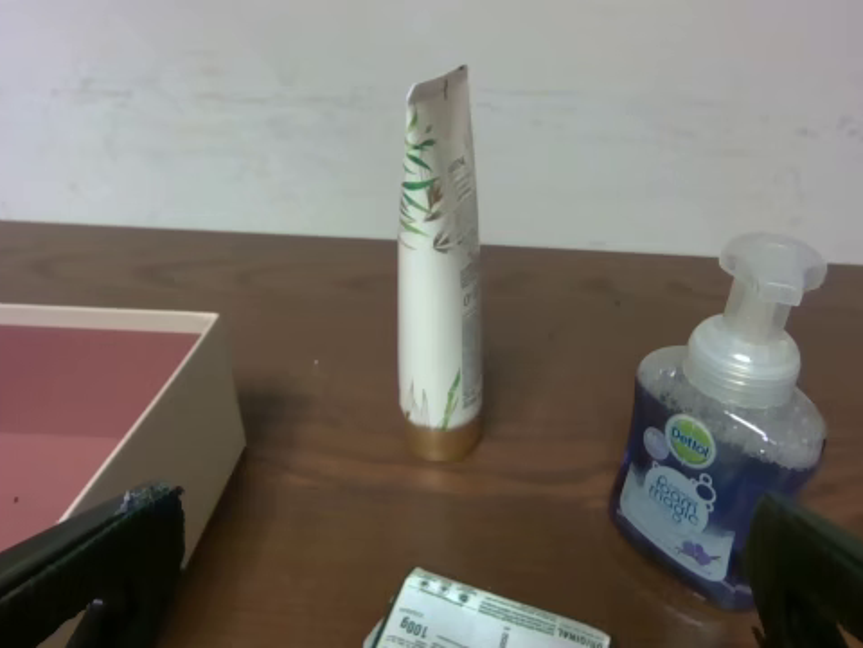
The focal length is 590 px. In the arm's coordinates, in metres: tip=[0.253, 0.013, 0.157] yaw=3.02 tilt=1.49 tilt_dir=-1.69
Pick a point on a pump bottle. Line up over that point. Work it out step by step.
Pump bottle: at (718, 449)
Where the gripper would land: below the picture
Offset right in the picture ≈ 0.101 m
Offset up in the picture ≈ 0.110 m
Picture right, in the arm's axes = (cos(yaw), sin(yaw)) = (cos(3.02), sin(3.02)) = (-0.993, 0.121)
Picture up, in the arm's axes = (-sin(yaw), cos(yaw)) = (-0.121, -0.993)
Move = offset right * picture right + offset up * picture up = 0.101 * (-0.993, 0.121) + 0.110 * (-0.121, -0.993) = (-0.114, -0.097) m
Goal = tip + move = (0.253, 0.013) + (-0.114, -0.097) = (0.139, -0.084) m
Length of the move = sqrt((-0.114)^2 + (-0.097)^2) = 0.150 m
Lined up to begin with (within 0.02 m)? 0.150 >= 0.02, so no
